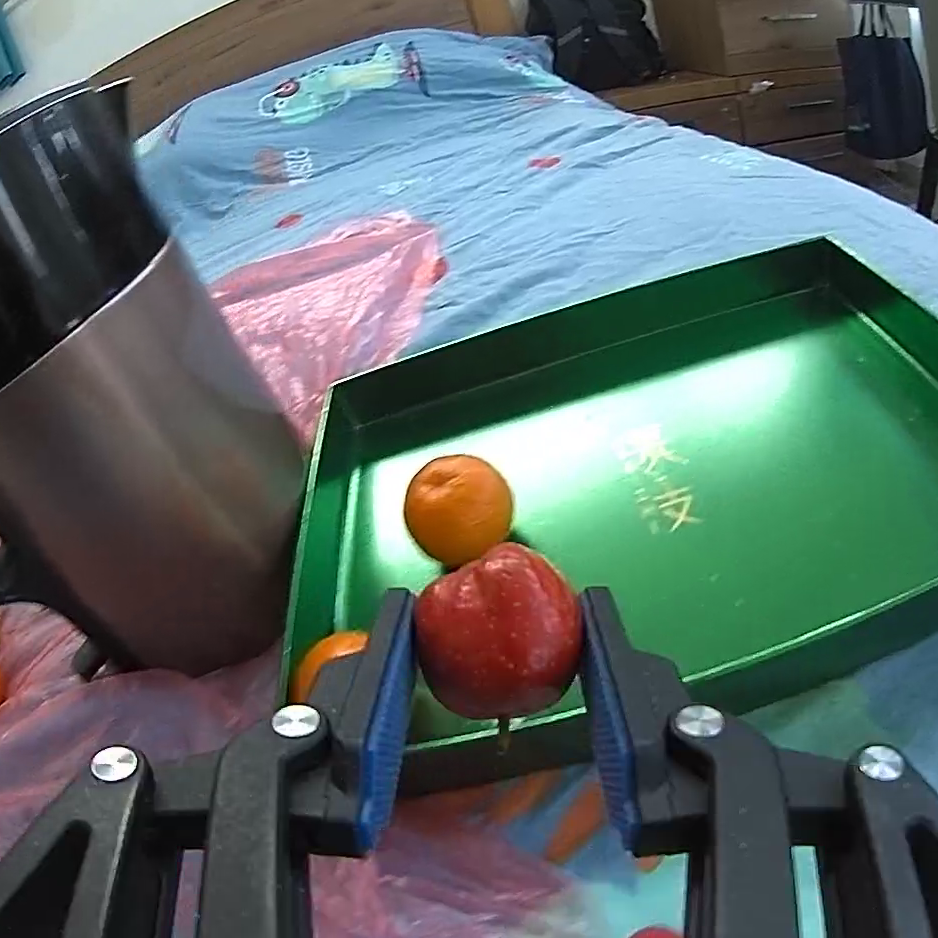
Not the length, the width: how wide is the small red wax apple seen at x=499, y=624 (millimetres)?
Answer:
about 30 millimetres
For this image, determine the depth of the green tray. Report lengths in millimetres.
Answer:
about 230 millimetres
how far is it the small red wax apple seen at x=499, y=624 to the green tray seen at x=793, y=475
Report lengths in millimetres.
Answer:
about 177 millimetres
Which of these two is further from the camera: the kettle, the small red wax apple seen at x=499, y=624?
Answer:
the kettle
